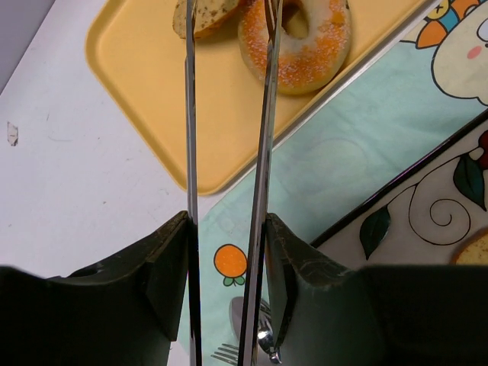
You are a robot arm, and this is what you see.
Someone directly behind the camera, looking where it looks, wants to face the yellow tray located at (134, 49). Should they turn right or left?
left
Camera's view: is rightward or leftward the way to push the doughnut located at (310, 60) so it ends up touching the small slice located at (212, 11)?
leftward
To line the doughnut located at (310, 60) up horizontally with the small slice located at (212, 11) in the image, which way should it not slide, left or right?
right
